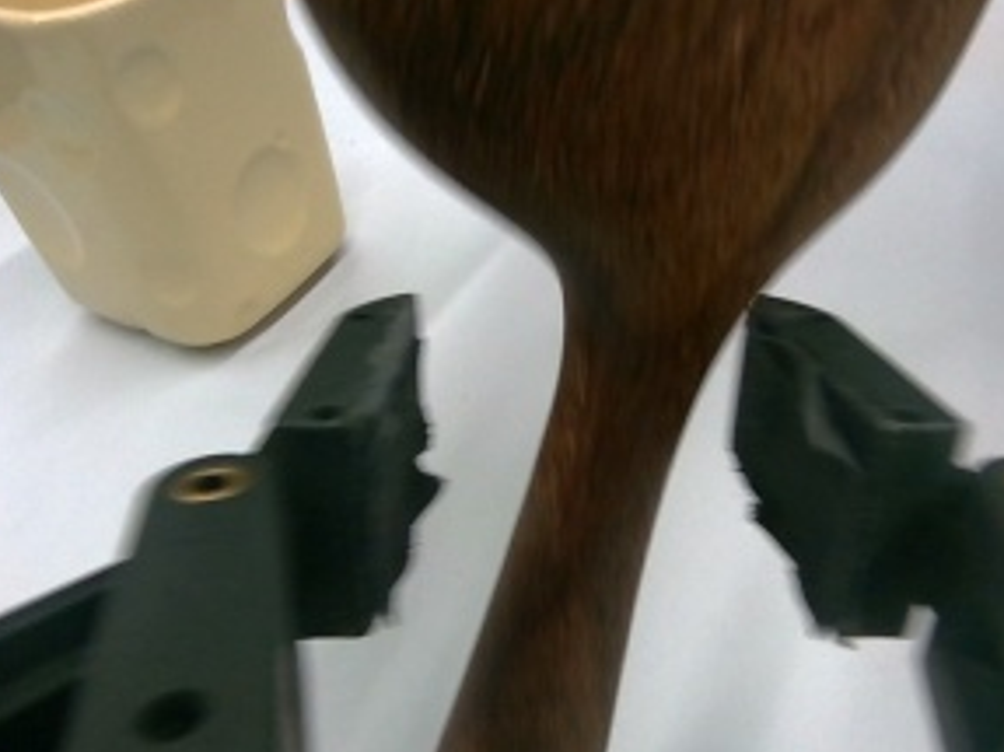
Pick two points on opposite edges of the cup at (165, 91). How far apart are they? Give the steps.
True size ≈ 9.8 cm
Edge pixels: (5, 194), (285, 16)
Apparent size = √((285 - 5)² + (194 - 16)²) = 332 px
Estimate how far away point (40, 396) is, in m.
0.24
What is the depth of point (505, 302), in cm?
26.0
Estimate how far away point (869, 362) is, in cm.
8.7
